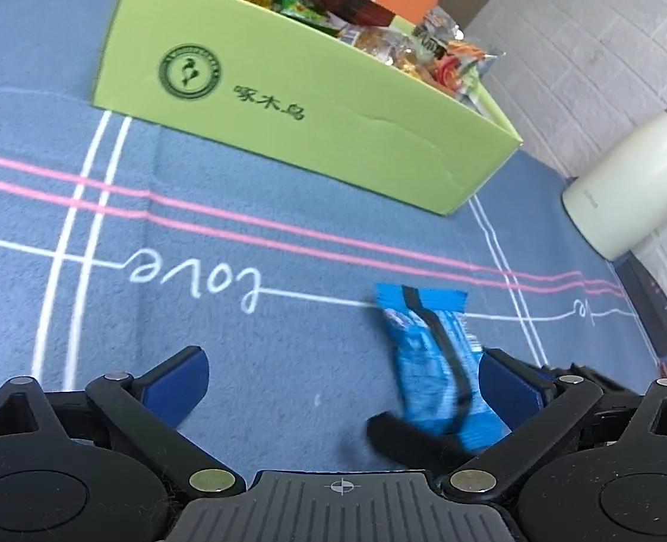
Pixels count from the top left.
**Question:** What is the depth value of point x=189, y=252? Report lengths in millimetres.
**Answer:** 205 mm

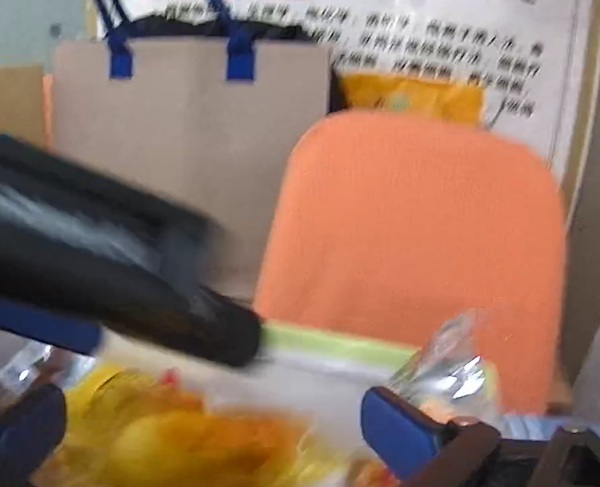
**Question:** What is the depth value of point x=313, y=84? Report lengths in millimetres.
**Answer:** 665 mm

